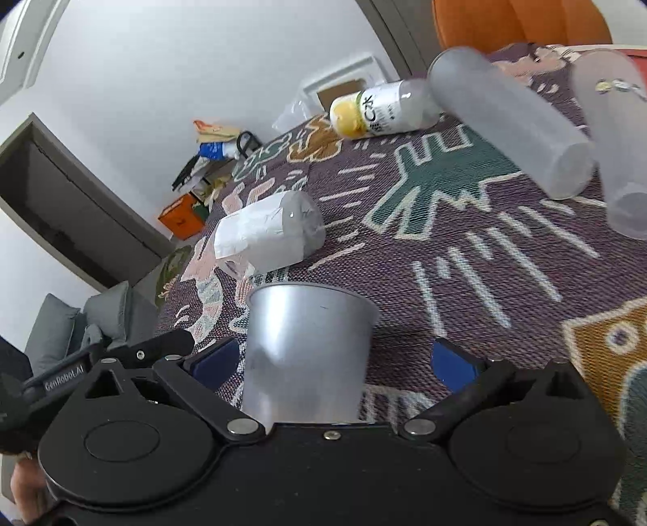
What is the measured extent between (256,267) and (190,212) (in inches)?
85.34

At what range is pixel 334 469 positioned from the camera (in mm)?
45

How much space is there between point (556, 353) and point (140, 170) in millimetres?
2573

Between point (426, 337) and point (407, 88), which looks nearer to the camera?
point (426, 337)

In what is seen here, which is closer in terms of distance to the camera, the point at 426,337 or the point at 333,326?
the point at 333,326

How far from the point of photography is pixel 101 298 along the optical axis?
1.365 metres

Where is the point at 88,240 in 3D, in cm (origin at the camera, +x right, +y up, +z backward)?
(-238.8, 26.1, -224.2)

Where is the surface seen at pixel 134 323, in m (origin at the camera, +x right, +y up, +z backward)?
(-0.981, -0.279, -1.245)

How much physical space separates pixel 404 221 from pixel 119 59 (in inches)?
84.32

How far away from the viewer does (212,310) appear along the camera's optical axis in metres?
0.316

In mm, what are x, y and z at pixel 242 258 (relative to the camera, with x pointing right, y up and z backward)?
(-82, 8, -268)

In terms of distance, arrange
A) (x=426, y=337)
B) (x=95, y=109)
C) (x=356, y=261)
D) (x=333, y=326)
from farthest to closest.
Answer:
(x=95, y=109) → (x=356, y=261) → (x=426, y=337) → (x=333, y=326)

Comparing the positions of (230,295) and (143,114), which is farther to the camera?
(143,114)

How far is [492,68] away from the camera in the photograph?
198mm

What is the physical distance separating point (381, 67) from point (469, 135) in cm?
138.5

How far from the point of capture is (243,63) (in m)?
1.344

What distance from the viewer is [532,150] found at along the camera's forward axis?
0.164 m

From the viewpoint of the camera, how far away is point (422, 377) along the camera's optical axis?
0.164m

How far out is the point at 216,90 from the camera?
1472 millimetres

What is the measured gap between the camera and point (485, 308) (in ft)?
0.545

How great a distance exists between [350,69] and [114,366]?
1.646 metres

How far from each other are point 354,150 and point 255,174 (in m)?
0.195

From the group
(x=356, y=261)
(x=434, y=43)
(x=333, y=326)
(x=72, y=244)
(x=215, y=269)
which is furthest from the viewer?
(x=72, y=244)
